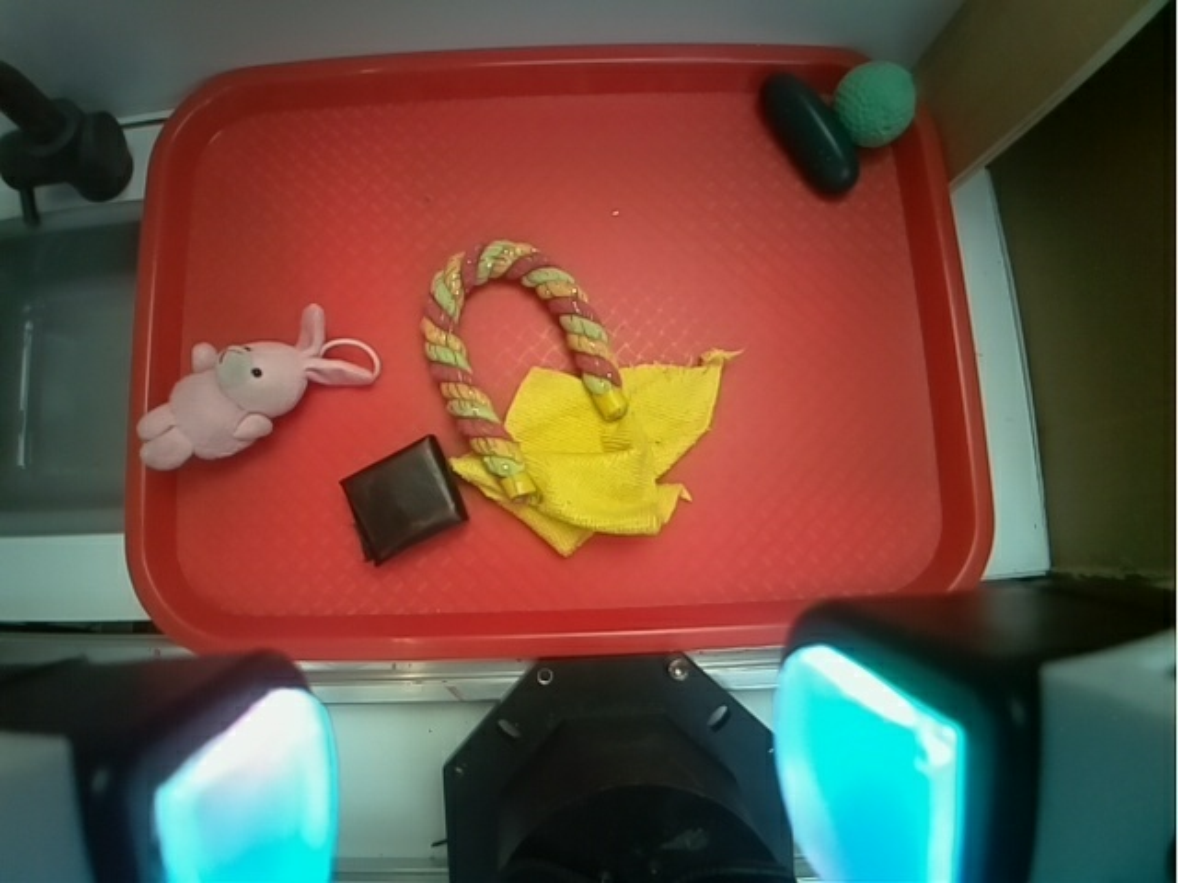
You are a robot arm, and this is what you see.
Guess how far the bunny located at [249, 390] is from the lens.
27.4 cm
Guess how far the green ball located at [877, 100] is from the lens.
28.3 cm
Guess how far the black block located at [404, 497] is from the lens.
27.4 cm
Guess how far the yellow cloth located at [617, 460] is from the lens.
26.8 cm
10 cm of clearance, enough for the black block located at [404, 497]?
Yes
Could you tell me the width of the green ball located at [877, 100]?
3.8 cm
